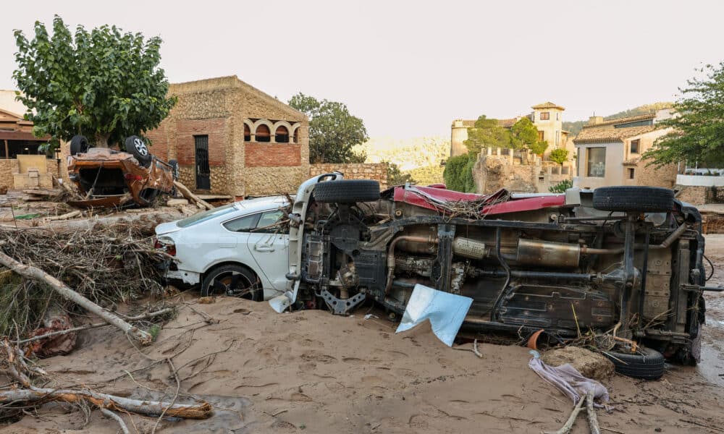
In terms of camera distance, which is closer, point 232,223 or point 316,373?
point 316,373

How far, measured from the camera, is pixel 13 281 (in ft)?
21.8

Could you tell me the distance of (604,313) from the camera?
573 cm

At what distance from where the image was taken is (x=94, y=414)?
452cm

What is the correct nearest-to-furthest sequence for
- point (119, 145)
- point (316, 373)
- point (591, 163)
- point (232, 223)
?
point (316, 373), point (232, 223), point (119, 145), point (591, 163)

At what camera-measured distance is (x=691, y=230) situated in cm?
548

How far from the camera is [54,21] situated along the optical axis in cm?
1644

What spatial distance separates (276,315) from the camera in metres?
6.77

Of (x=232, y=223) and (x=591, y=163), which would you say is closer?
(x=232, y=223)

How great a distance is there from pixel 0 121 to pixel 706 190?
131 feet

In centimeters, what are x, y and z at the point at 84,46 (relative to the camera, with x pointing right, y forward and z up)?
(-886, 1686, 544)

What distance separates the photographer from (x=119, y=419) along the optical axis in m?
4.26

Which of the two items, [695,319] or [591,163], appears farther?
[591,163]

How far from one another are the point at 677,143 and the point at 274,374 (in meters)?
31.3

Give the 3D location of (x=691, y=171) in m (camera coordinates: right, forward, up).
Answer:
(19.62, 31.45, 2.69)

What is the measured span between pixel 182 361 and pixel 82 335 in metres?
1.70

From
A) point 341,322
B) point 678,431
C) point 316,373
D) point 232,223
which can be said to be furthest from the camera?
point 232,223

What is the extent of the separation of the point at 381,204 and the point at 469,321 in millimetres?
1937

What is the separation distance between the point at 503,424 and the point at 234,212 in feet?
16.4

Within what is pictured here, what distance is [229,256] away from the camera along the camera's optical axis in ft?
24.8

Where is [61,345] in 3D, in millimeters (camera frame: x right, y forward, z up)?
(-3448, 6059, -1473)

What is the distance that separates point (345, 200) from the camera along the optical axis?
21.6 feet

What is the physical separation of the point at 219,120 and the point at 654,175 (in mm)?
32288
